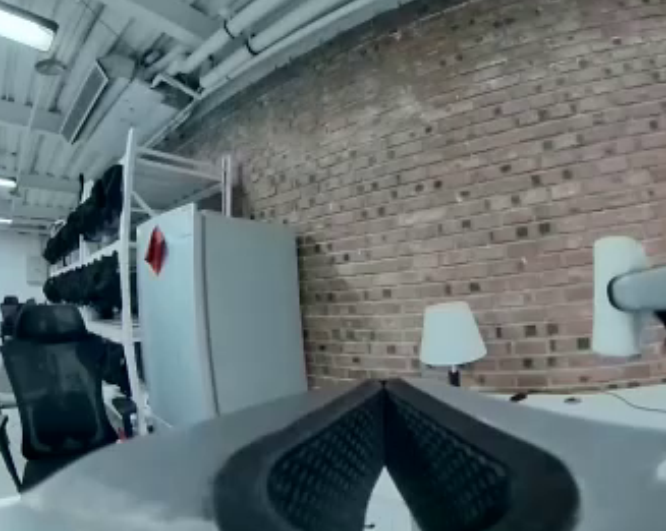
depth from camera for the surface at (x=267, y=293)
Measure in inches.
It's 49.6 in away.
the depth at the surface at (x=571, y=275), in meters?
Somewhere near 0.837 m.
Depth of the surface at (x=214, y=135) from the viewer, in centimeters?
I'd say 196.0 cm.
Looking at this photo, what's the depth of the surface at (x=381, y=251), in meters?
Approximately 1.246 m.
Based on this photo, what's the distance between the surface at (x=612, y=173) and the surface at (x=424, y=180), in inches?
26.5 in
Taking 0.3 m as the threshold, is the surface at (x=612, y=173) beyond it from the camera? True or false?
true
